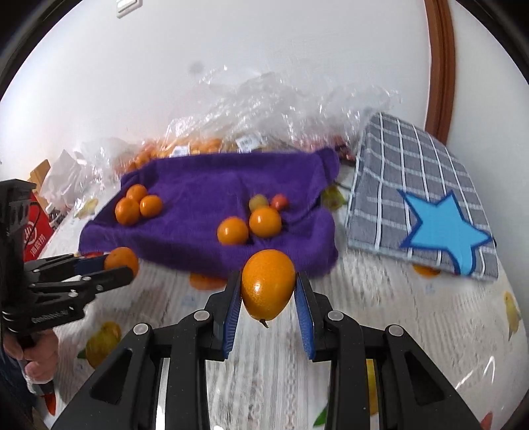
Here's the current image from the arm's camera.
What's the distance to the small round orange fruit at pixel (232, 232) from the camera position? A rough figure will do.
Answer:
21 cm.
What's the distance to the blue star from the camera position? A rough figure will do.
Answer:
19 cm.
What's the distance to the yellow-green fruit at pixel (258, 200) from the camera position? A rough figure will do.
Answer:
25 cm.
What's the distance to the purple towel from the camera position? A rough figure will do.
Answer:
31 cm.
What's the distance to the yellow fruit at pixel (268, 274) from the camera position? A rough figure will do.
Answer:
11 cm.
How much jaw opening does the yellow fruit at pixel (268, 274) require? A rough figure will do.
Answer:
3 cm.
